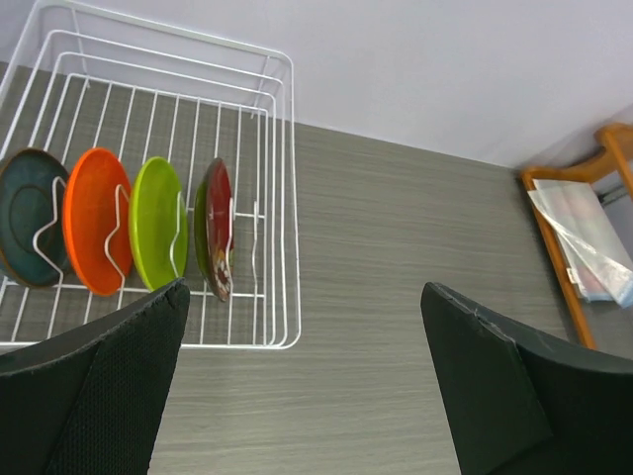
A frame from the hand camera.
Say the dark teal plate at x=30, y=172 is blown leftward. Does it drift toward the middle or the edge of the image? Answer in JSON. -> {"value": "the edge"}
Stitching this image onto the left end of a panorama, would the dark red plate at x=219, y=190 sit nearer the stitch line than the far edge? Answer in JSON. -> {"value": "no"}
